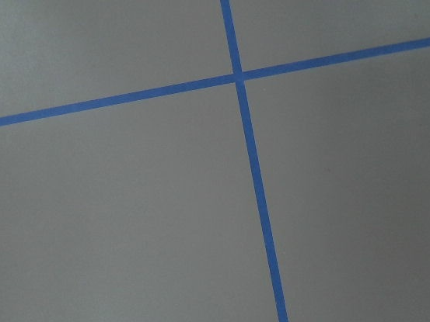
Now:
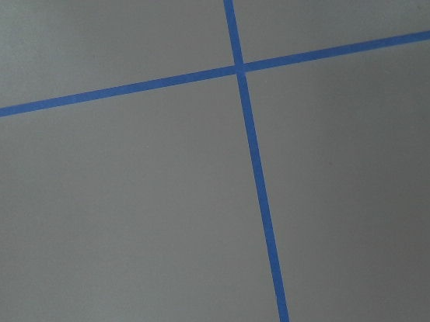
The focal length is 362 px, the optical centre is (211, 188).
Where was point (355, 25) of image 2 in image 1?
[353, 33]
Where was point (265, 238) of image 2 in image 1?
[265, 245]
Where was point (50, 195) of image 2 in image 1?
[52, 203]
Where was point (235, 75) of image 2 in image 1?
[234, 83]
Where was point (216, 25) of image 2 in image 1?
[215, 34]
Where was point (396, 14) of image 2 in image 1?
[393, 22]
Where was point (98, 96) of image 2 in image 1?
[98, 105]
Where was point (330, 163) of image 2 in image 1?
[329, 170]
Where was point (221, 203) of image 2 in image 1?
[221, 210]
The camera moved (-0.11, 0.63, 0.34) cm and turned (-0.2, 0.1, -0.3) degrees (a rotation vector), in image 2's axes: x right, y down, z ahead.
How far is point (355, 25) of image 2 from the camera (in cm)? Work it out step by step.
Match in image 1: (353, 33)
Lens distortion: small
Corrected for the turn = (353, 33) rotated by (0.2, -0.1, 0.3) degrees = (353, 32)
Disparity in y = 32 − 25 = 7 px, too small to triangulate
Estimated depth ≈ 39.7 cm
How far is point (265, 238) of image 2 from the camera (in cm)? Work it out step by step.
Match in image 1: (265, 245)
Lens distortion: small
Corrected for the turn = (265, 245) rotated by (0.2, -0.1, 0.3) degrees = (264, 244)
Disparity in y = 244 − 238 = 6 px, too small to triangulate
Estimated depth ≈ 39.7 cm
